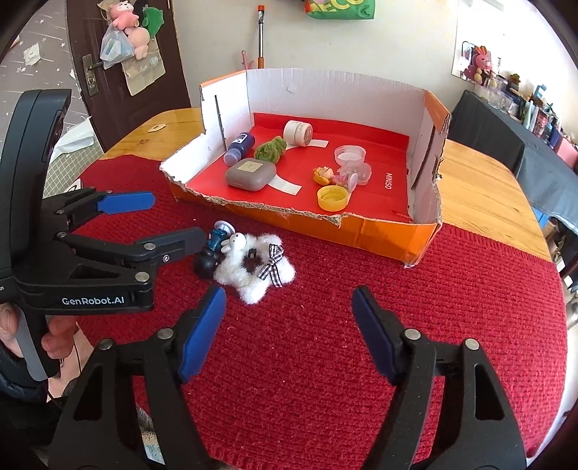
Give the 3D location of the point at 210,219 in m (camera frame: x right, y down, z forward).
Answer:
(-0.081, -0.012, 0.226)

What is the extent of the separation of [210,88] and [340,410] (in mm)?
356

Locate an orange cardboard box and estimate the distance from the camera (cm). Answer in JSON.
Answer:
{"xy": [361, 231], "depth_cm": 15.4}

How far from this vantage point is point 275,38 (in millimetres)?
918

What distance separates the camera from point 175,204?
0.24 meters

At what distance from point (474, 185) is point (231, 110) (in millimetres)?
398

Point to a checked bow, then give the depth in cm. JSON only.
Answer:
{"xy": [263, 274], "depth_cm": 16.6}

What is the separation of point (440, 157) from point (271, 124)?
27.2cm

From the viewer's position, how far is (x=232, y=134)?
31.7cm

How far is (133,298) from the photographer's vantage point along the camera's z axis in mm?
85

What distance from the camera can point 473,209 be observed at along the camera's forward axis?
222 mm

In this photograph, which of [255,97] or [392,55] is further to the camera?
[392,55]

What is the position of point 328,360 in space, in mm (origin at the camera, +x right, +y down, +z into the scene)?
(28, 89, 133)

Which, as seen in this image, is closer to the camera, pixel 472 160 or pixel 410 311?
pixel 410 311

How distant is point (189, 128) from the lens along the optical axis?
0.42 metres

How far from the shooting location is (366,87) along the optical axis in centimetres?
25.0

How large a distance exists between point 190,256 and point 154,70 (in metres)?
1.54

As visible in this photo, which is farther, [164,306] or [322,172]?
[322,172]

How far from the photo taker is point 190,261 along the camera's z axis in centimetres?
19.3
